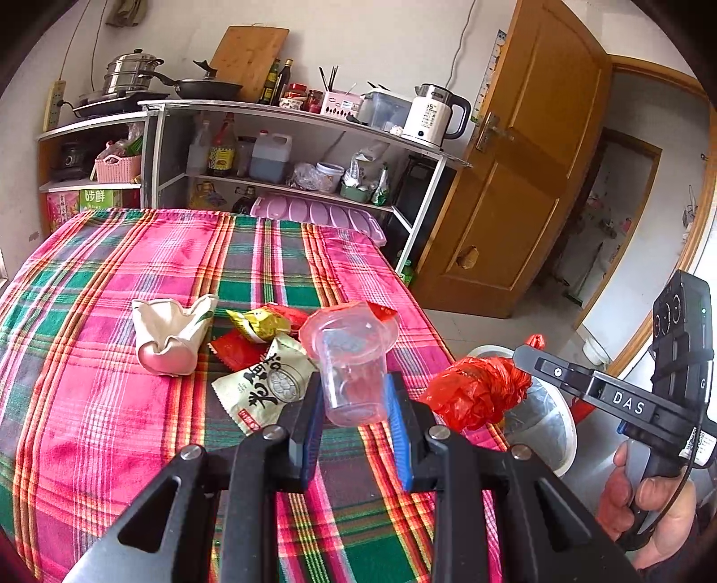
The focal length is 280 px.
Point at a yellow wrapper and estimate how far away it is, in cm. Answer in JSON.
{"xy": [260, 324], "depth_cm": 20.6}
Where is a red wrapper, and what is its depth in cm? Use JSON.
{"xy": [474, 391], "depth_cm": 15.1}
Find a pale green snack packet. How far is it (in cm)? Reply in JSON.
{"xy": [255, 393], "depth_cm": 17.2}
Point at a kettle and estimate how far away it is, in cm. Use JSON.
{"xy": [431, 110], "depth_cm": 71.9}
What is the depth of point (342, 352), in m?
0.115
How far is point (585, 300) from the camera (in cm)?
259.0
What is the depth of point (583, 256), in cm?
246.5
